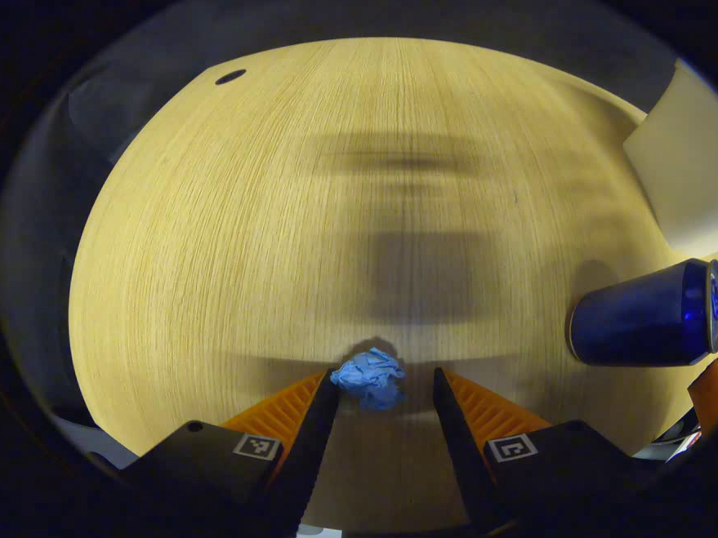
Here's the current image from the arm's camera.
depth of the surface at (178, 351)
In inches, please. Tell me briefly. About 6.6 inches.
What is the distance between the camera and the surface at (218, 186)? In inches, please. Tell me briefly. Looks like 7.8 inches.
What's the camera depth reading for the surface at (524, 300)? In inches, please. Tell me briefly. 6.1 inches or so.
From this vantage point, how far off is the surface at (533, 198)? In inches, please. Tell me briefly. 6.8 inches or so.
